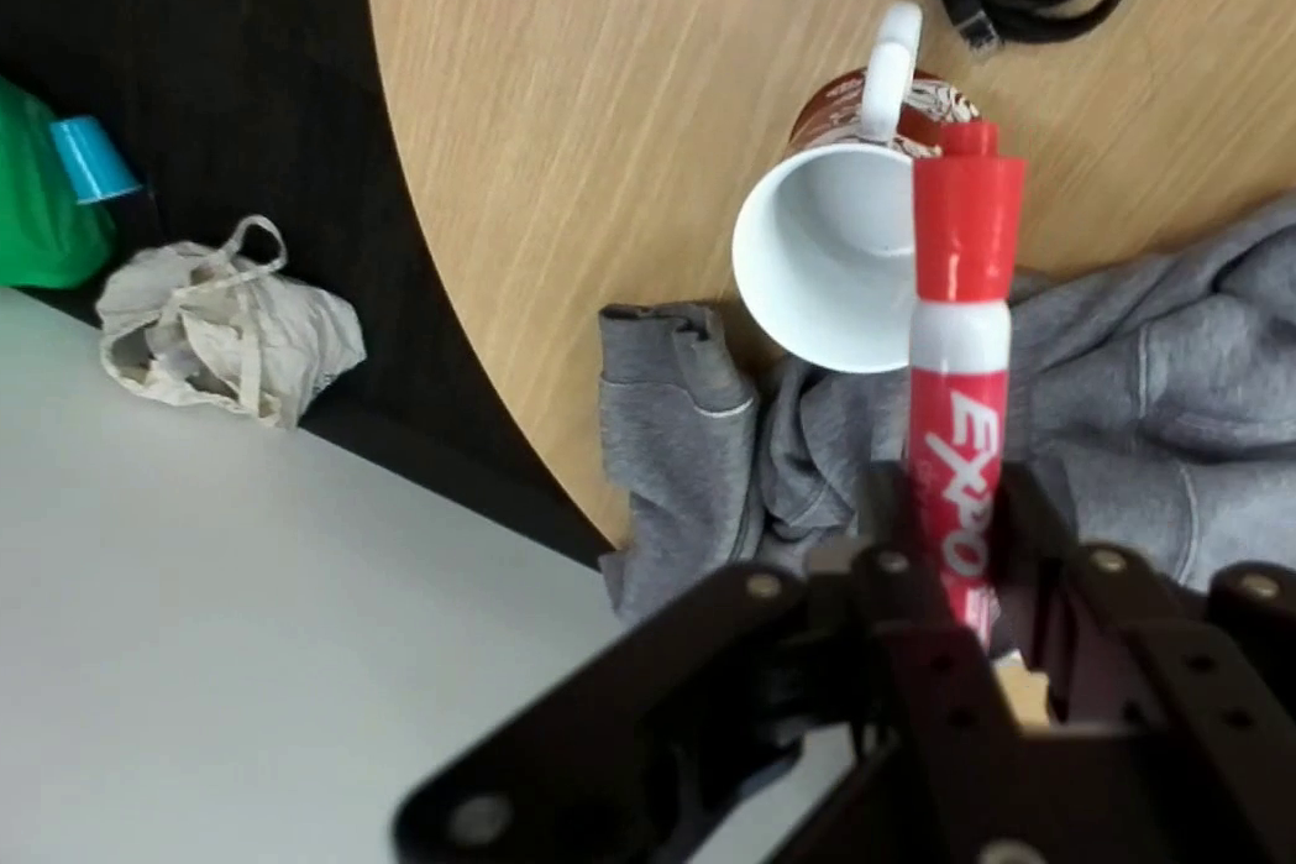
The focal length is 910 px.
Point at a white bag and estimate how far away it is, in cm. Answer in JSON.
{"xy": [234, 325], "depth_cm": 139.5}
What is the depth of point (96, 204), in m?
1.426
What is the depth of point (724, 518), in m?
0.481
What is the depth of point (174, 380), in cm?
143.9
